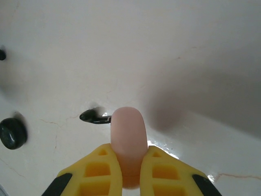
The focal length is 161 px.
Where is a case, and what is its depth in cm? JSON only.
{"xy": [128, 130], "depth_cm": 8.5}
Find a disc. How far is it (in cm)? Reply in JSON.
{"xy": [12, 133], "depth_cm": 22.9}
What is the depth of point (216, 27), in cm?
10.4
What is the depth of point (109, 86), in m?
0.153
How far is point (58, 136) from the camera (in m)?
0.207
